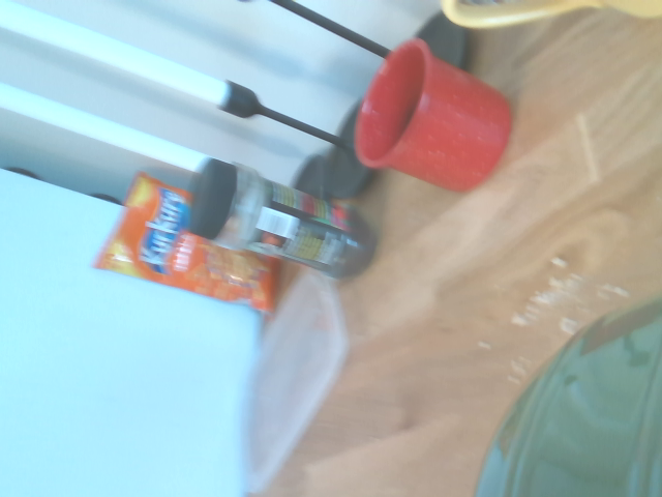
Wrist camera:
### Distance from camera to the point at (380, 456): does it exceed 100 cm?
no

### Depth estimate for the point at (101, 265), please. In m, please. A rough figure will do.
Its depth is about 0.75 m.

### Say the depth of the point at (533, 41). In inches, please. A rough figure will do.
The point at (533, 41) sits about 18 in away.

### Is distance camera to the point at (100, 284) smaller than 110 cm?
yes

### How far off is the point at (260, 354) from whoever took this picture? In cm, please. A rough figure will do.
I'd say 74 cm.

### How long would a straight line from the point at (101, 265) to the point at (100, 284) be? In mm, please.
Estimated: 24 mm.

